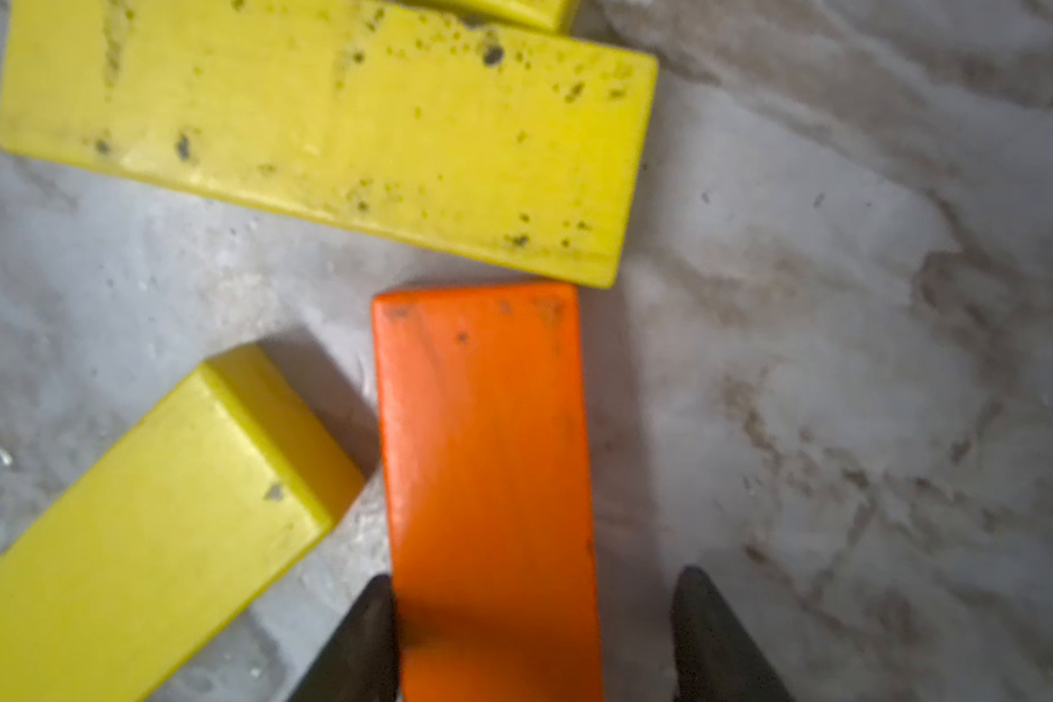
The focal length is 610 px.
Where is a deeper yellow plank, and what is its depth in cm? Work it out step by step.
Pixel: (223, 484)
Endpoints: (16, 542), (152, 689)
Span in pixels = √((152 − 16)² + (689 − 542)²) = 200 px
Physical span ≈ 2.8 cm
Distance from the camera = focal length × physical span ÷ span in pixels = 610 × 2.8 ÷ 200 = 8.5 cm
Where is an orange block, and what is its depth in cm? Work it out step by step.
Pixel: (482, 405)
Endpoints: (393, 555), (591, 541)
Span in pixels = √((591 − 393)² + (555 − 541)²) = 198 px
Physical span ≈ 2.7 cm
Distance from the camera = focal length × physical span ÷ span in pixels = 610 × 2.7 ÷ 198 = 8.3 cm
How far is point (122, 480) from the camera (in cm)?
8.6
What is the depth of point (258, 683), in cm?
10.3
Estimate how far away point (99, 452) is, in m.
0.10
